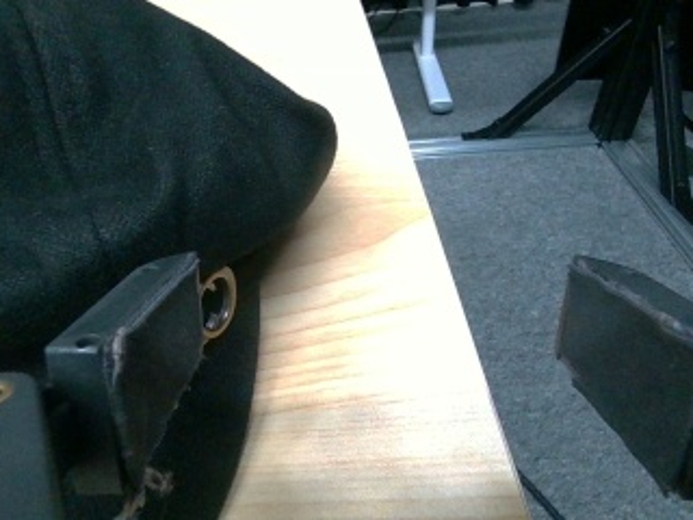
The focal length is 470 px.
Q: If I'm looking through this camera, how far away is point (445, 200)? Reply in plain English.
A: The distance between the lens and point (445, 200) is 110.2 cm.
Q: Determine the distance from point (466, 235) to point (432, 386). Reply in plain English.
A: The distance separating point (466, 235) and point (432, 386) is roughly 90.7 cm.
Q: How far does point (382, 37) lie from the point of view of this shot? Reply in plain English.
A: The photo places point (382, 37) at a depth of 174.8 cm.
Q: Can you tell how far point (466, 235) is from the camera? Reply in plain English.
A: The range from the camera to point (466, 235) is 101.5 cm.
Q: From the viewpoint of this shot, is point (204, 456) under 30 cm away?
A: yes
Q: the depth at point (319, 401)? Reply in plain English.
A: The z-distance from the camera to point (319, 401) is 14.0 cm.
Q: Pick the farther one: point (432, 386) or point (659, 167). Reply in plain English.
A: From the camera's viewpoint, the farther of point (432, 386) and point (659, 167) is point (659, 167).
